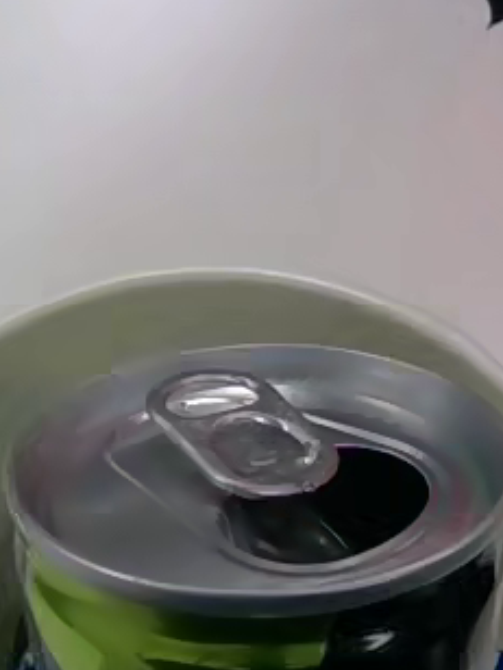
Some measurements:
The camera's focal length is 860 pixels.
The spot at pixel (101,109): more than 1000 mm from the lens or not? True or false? false
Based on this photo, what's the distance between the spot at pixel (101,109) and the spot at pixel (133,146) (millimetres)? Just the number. 36
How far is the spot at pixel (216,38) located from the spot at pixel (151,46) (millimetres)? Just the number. 43
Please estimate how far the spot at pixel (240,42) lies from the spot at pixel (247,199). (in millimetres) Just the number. 125
